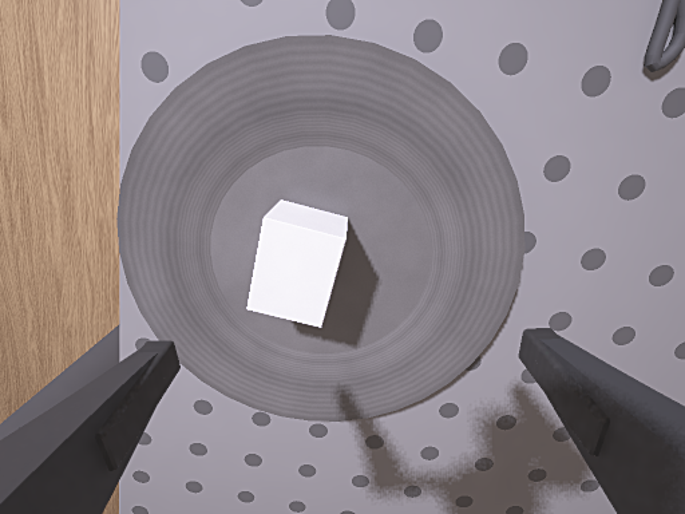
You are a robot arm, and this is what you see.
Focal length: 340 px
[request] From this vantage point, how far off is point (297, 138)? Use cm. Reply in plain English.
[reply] In this image, the depth of point (297, 138) is roughly 18.7 centimeters.
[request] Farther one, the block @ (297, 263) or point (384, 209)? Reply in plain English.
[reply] Measured from the camera, the farther of the block @ (297, 263) and point (384, 209) is point (384, 209).
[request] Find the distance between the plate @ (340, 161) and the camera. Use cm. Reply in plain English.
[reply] The depth of the plate @ (340, 161) is 19.2 centimeters.
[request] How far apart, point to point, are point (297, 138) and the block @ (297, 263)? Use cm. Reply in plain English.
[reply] The distance separating point (297, 138) and the block @ (297, 263) is roughly 7.0 centimeters.
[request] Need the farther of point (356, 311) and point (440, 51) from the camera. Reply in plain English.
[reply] Comparing point (440, 51) and point (356, 311), the more distant object is point (356, 311).
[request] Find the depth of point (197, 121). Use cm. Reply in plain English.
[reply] Point (197, 121) is at a depth of 18.0 centimeters.
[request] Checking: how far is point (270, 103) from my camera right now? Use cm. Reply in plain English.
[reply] In camera coordinates, point (270, 103) has a depth of 17.7 centimeters.
